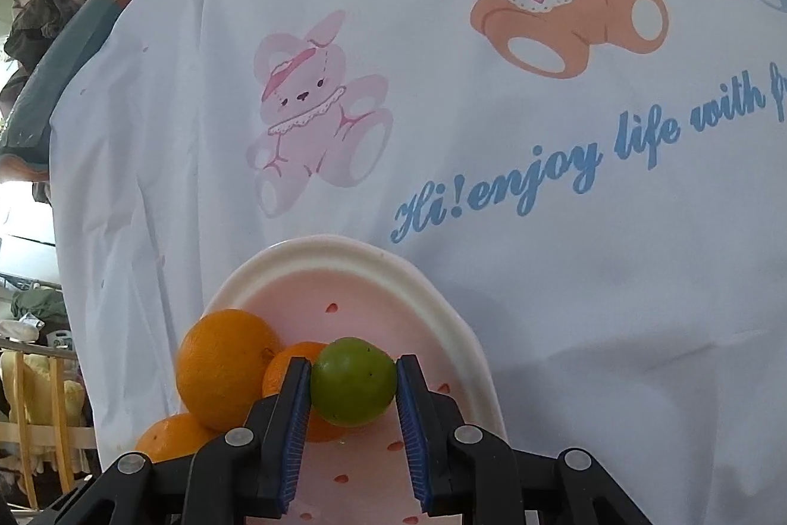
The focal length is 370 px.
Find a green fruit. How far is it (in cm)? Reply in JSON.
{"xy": [353, 380], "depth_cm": 11.6}
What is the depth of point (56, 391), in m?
1.10
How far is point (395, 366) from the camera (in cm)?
12.3
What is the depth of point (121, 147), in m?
0.34
